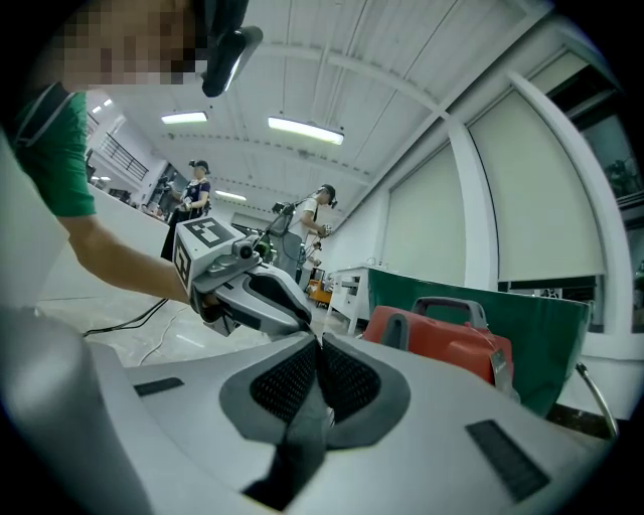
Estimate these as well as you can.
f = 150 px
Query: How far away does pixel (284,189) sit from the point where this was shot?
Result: I'd estimate 4.28 metres.
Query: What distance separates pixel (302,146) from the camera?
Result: Roughly 2.55 metres from the viewpoint.
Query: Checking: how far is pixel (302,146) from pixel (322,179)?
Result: Best guess: 1.03 metres.
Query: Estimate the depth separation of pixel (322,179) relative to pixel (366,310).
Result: by 1.85 metres
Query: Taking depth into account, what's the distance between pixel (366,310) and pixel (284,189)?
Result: About 4.13 metres, straight-line.
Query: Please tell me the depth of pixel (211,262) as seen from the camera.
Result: Its depth is about 0.16 metres.
